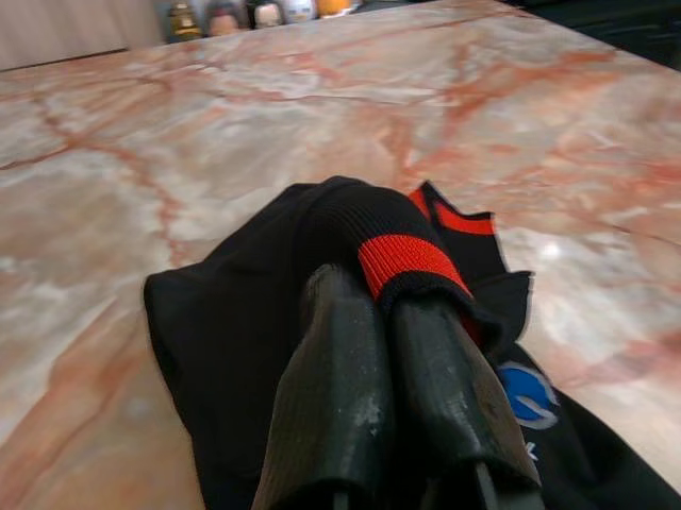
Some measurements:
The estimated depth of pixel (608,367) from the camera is 8.4 in.
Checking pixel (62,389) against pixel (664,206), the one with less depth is pixel (62,389).
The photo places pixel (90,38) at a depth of 27.4 in.
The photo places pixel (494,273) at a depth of 10.0 in.
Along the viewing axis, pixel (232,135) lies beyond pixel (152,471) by 9.3 in.
